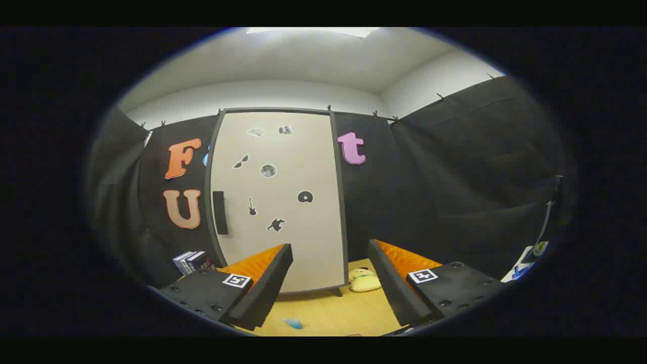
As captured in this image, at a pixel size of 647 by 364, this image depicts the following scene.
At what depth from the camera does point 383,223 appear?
1.07 metres

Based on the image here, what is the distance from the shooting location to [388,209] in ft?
3.61

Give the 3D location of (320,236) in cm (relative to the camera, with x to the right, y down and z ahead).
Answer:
(-1.9, 15.8, 45.5)

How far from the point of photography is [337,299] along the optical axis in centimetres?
49.5

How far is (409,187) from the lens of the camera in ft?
3.83

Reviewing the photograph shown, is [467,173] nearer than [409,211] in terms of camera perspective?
Yes

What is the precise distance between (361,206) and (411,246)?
0.56 meters

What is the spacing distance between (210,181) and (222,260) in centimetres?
25.5

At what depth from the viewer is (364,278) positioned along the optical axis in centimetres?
57.1

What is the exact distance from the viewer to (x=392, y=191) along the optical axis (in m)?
1.14

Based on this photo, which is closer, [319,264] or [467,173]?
[319,264]

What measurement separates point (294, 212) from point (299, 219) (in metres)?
0.02

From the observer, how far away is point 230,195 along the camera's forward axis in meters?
0.38

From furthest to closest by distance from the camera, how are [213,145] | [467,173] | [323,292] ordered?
[467,173] → [323,292] → [213,145]

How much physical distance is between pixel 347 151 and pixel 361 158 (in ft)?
0.39

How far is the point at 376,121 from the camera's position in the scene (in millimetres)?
1243

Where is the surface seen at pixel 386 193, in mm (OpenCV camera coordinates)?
(418, 39, 1121)

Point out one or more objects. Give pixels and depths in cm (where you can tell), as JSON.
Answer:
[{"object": "cabinet", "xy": [280, 202], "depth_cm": 42.5}, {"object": "books", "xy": [189, 261]}, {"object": "plush toy", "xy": [364, 279], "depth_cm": 56.6}]
